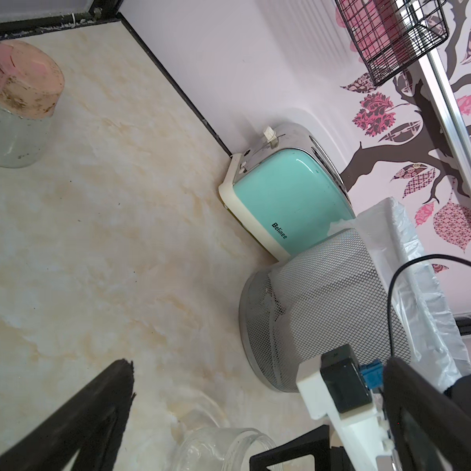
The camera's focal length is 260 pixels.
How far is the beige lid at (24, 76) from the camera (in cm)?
20.7
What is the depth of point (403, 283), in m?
0.287
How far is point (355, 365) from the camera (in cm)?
17.9
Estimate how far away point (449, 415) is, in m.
0.063
